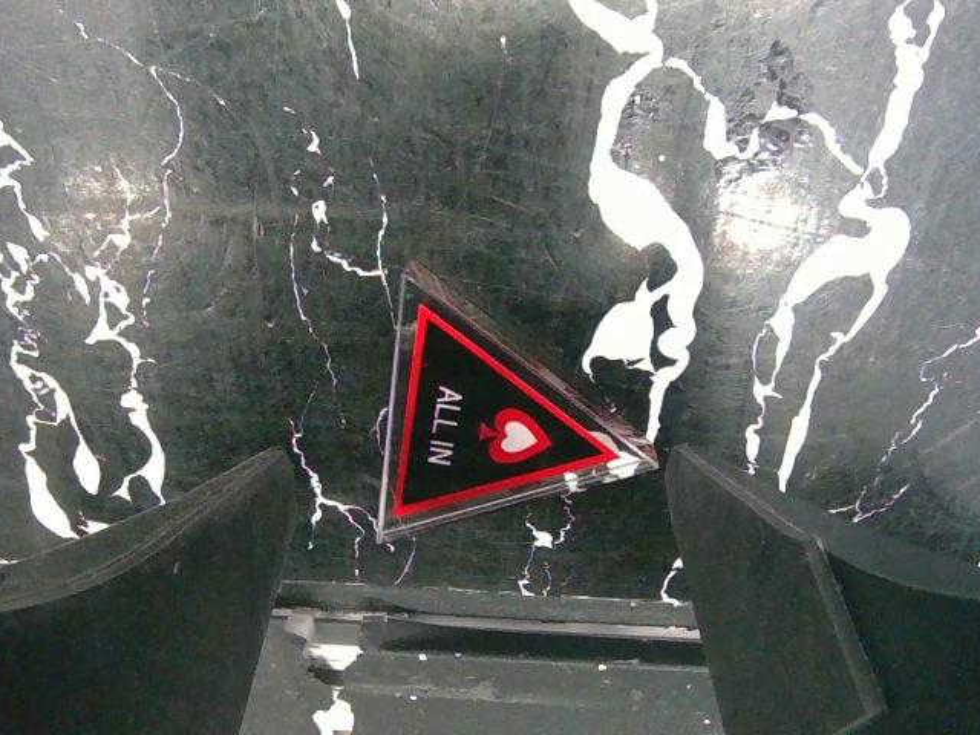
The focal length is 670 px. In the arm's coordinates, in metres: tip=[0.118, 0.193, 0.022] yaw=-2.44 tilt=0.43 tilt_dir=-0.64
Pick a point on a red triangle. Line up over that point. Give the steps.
Red triangle: at (582, 458)
Going straight down, the gripper lands at: (457, 447)
Error right in the image: about 0.028 m
Error up in the image: about -0.003 m
Image right, in the arm's axes = (cos(yaw), sin(yaw)) = (cos(-2.44), sin(-2.44)) = (-0.764, -0.645)
Image up, in the arm's axes = (-sin(yaw), cos(yaw)) = (0.645, -0.764)
Move = error right * image right + error up * image up = 0.028 * (-0.764, -0.645) + (-0.003) * (0.645, -0.764) = (-0.023, -0.016) m
New position = tip + move = (0.118, 0.193) + (-0.023, -0.016) = (0.095, 0.177) m
Distance to move = sqrt((-0.023)^2 + (-0.016)^2) = 0.028 m
Already lined up (within 0.02 m)? 0.028 >= 0.02, so no
